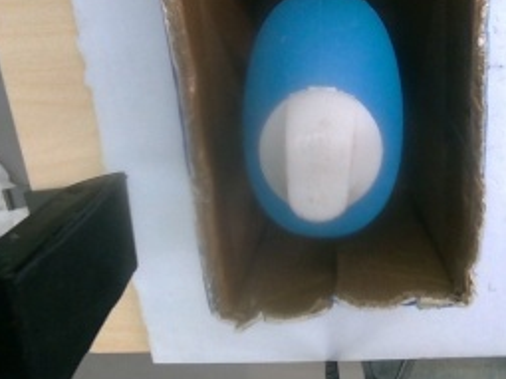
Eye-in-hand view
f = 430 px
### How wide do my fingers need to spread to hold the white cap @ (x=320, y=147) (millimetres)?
32

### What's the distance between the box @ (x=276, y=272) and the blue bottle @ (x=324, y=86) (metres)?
0.093

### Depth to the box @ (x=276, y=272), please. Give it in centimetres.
18.4

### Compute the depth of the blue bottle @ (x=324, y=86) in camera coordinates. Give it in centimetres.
12.0

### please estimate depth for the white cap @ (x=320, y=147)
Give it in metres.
0.105

